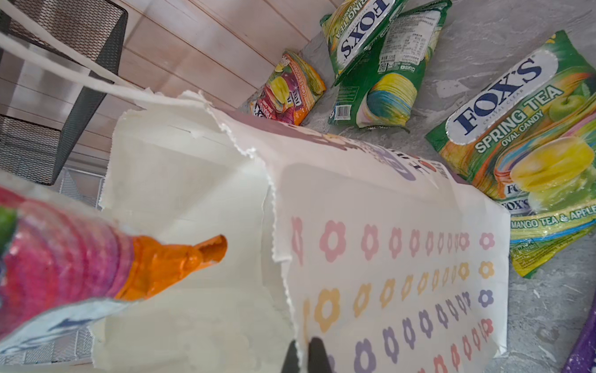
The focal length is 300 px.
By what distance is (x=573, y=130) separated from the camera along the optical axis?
0.722ft

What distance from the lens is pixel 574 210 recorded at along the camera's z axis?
0.708ft

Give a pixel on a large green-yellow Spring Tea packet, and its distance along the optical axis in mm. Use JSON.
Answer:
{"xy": [545, 145], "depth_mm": 231}

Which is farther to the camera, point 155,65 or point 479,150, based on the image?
point 155,65

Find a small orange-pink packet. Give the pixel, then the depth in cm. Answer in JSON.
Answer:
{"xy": [287, 89], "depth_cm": 47.9}

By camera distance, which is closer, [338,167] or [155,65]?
[338,167]

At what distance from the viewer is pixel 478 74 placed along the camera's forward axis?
309mm

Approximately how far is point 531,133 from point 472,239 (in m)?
0.113

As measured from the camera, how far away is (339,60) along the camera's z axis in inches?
15.59

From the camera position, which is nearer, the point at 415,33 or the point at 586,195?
the point at 586,195

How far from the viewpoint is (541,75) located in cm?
24.3

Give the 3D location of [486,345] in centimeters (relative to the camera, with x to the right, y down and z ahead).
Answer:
(13.2, 10.4, 20.4)

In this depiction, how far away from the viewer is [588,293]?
0.222m

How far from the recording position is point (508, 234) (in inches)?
9.31

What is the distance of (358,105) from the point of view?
1.225 ft

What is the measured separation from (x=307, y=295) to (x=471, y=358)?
148 mm

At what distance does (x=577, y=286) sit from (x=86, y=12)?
0.647m

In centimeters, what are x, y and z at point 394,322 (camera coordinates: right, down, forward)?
(4.0, 5.3, 12.3)

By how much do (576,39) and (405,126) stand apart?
159 millimetres
